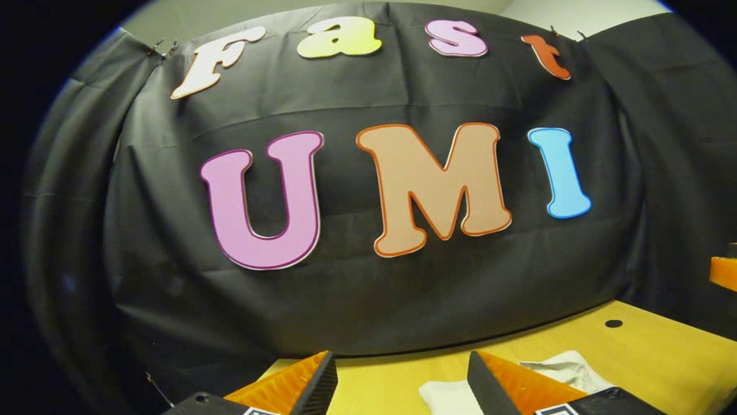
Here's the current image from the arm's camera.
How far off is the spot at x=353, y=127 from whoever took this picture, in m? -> Approximately 0.533 m.
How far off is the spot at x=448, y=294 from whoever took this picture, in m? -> Approximately 0.510 m.
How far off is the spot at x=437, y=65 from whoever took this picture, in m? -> Approximately 0.562 m.
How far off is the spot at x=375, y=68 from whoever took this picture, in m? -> Approximately 0.563 m.
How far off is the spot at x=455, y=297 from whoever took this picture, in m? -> Approximately 0.509 m.
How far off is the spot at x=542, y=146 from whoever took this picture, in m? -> Approximately 0.514 m.
